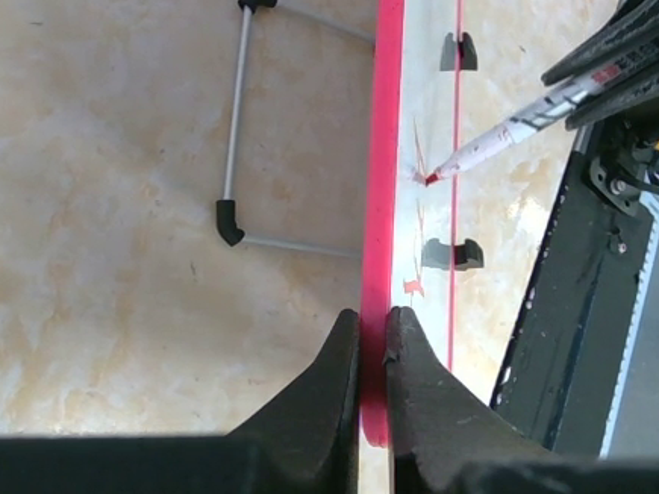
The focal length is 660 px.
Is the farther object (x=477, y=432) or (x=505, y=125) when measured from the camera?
(x=505, y=125)

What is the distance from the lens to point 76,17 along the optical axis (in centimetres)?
34.2

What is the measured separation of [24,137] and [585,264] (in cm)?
41.8

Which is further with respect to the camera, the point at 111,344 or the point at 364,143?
the point at 364,143

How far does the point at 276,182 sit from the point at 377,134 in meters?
0.247

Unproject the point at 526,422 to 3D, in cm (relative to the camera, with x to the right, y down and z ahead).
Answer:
(14.5, 12.8, 47.1)

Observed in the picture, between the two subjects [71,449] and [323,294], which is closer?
[71,449]

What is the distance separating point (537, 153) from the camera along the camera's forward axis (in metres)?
0.520

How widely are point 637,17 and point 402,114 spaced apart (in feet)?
0.302

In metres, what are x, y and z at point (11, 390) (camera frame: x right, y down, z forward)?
(-0.143, 0.065, 0.306)

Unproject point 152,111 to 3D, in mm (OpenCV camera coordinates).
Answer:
(-94, -73, 357)

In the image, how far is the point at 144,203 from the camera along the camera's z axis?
34.9cm

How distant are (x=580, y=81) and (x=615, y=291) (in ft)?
1.255

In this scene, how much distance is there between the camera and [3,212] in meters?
0.314

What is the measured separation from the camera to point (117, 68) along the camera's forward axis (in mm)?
350

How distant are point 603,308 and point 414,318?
45.3cm

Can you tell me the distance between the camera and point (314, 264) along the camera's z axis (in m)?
0.397

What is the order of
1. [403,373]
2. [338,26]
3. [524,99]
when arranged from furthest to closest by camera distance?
[524,99] → [338,26] → [403,373]

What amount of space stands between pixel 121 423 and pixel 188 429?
1.34 inches

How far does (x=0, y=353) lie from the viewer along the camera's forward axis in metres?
0.305

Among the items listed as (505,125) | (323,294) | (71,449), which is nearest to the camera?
(71,449)

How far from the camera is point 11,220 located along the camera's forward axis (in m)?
0.315

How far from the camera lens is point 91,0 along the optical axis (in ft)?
1.138
